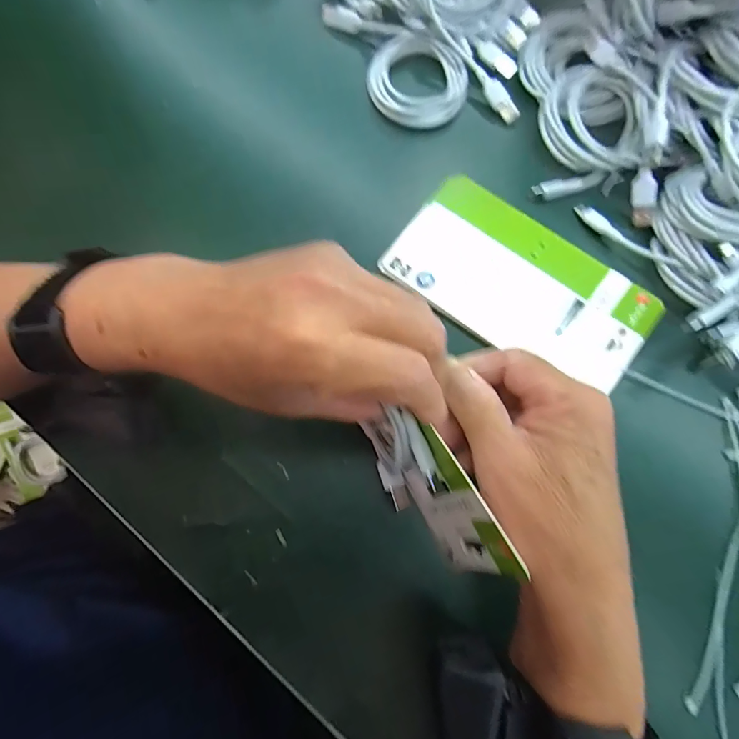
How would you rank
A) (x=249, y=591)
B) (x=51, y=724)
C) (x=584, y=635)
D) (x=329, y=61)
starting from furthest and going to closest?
1. (x=329, y=61)
2. (x=249, y=591)
3. (x=51, y=724)
4. (x=584, y=635)

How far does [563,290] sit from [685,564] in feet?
0.828

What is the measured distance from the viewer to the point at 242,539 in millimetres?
291

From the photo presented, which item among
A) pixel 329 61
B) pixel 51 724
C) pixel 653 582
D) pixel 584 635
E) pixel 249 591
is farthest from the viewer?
pixel 329 61

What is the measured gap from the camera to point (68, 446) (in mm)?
306

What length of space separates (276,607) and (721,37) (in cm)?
46.7

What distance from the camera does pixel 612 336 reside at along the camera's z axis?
31.0 centimetres

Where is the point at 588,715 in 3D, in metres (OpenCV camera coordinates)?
(0.090, 0.142, 0.182)

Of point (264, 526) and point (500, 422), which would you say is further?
point (264, 526)

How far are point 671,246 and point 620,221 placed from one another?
4.2cm

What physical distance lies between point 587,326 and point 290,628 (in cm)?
28.2

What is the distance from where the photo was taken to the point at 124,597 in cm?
29.5

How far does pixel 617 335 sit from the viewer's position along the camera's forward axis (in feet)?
1.015

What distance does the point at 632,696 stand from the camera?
0.183 metres

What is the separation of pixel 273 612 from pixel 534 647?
15.8 centimetres

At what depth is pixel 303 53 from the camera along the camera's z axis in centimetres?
47.2

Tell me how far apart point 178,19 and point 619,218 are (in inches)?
18.80

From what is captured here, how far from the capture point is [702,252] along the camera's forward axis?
30.2 centimetres

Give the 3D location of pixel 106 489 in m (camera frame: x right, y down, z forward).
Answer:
(-0.178, 0.081, 0.300)

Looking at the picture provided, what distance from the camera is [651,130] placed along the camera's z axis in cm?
29.8

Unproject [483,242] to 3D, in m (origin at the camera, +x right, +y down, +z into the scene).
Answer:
(0.085, -0.095, 0.332)

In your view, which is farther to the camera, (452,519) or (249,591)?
(249,591)

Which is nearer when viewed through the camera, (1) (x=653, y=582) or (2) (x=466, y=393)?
(2) (x=466, y=393)
